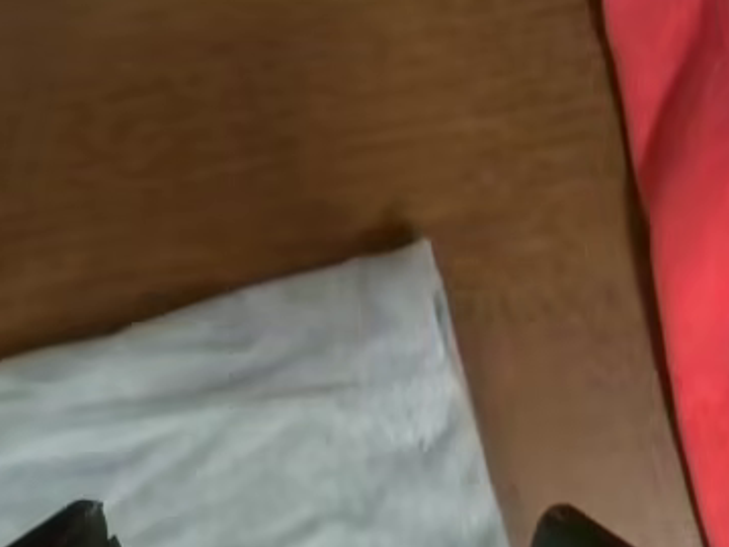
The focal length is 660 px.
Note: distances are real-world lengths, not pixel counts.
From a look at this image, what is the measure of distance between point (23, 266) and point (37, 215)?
0.01 meters

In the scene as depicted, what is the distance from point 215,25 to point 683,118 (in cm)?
11.8

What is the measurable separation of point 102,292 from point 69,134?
4.4cm

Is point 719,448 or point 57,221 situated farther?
point 57,221

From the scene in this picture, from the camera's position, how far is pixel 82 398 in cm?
16.9

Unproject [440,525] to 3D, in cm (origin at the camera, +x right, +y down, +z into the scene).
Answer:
(1.8, 6.2, 16.1)

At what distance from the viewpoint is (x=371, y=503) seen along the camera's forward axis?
0.532ft

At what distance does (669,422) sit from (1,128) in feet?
0.62

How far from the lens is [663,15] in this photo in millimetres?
160

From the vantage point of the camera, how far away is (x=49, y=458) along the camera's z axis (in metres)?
0.17

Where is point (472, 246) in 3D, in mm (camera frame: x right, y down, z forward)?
(26, -7, 165)

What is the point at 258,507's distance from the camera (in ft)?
0.54

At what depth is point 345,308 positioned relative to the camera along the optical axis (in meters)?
0.17

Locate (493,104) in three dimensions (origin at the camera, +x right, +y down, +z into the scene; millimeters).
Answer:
(31, -42, 166)

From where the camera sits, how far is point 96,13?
0.17m

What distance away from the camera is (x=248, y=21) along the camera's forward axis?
172mm

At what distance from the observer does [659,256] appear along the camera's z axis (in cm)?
15.8

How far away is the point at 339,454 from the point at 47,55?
0.436 feet

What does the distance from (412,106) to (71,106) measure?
0.300 ft
